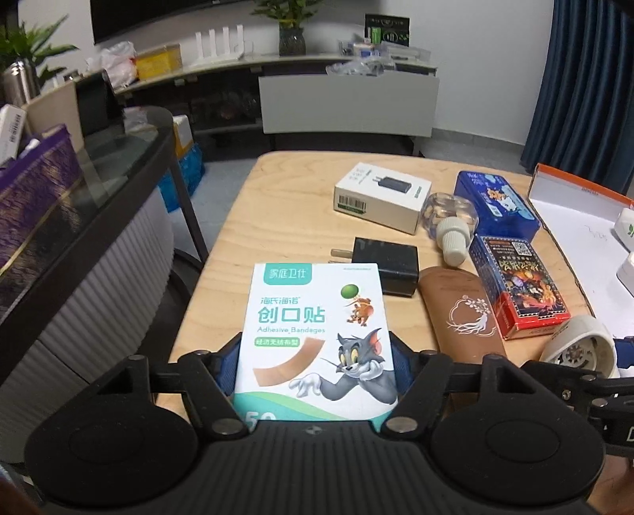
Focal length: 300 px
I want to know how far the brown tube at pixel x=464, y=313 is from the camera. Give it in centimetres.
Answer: approximately 15.4 cm
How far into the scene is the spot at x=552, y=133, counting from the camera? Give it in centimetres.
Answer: approximately 95.3 cm
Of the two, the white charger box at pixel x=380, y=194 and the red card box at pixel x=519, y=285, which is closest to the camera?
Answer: the red card box
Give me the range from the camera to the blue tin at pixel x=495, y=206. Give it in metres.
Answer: approximately 0.216 m
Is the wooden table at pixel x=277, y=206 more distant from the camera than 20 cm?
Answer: yes
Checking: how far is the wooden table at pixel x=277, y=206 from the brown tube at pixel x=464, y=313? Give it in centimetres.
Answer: approximately 18.4 cm
